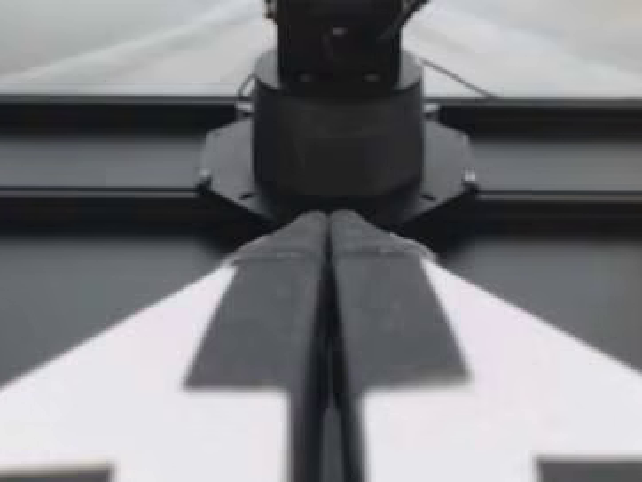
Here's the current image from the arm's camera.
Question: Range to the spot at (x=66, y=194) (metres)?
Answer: 0.794 metres

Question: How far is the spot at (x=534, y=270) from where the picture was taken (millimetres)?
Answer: 729 millimetres

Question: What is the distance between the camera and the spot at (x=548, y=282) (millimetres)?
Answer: 716 millimetres

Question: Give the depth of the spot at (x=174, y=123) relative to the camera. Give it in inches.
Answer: 36.7 inches

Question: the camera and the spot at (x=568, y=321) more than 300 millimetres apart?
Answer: yep

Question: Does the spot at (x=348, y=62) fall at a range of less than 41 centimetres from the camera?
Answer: nope

